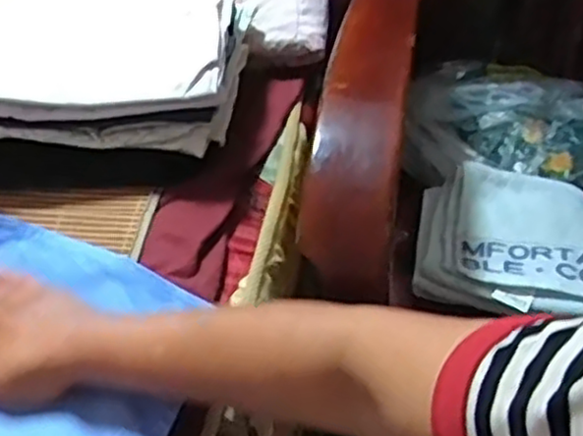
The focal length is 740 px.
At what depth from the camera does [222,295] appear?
629 mm

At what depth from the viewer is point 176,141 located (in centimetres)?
67.5

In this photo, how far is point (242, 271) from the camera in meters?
0.65

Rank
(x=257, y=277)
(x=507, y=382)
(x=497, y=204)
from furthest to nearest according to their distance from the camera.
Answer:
(x=497, y=204), (x=257, y=277), (x=507, y=382)

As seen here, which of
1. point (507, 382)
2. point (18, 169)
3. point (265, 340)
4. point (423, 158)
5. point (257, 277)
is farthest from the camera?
point (423, 158)

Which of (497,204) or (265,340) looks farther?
(497,204)

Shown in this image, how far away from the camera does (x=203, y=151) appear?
0.68 m

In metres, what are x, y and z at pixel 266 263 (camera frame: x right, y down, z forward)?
(-0.022, 0.040, 0.653)

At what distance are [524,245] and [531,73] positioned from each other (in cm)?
32.1

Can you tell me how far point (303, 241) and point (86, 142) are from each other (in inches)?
9.66

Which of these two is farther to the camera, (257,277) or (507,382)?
(257,277)

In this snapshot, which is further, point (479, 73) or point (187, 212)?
point (479, 73)

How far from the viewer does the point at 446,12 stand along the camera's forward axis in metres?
1.07

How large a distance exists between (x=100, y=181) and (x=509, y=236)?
410 millimetres

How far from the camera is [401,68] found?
2.138 ft

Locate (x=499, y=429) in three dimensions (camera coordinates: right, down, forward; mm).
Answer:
(91, 93, 327)

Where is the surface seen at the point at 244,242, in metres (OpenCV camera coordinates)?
(-0.043, 0.022, 0.671)

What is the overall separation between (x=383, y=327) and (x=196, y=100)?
0.32m

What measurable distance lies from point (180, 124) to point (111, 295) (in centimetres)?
16.4

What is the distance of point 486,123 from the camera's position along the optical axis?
3.066 ft

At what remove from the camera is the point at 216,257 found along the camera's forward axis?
0.64m

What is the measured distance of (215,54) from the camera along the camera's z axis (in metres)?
0.67

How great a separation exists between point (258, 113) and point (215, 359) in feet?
1.23
